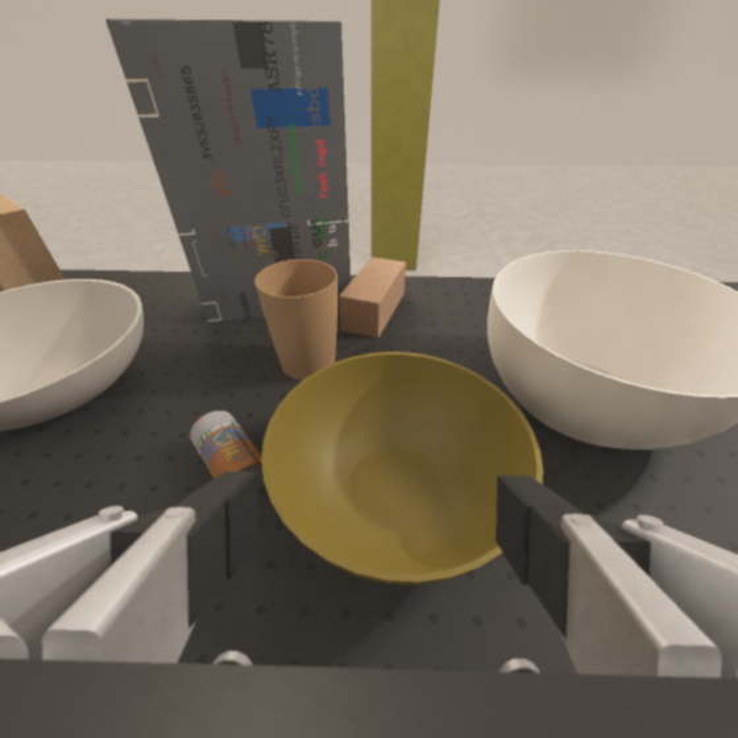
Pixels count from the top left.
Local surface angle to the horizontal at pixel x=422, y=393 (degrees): 59 degrees
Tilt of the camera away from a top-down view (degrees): 49 degrees
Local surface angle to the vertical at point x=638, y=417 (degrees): 5 degrees
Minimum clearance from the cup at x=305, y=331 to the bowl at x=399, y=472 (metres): 0.05 m
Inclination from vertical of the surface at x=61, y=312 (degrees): 34 degrees
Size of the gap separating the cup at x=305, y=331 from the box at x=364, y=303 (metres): 0.03 m
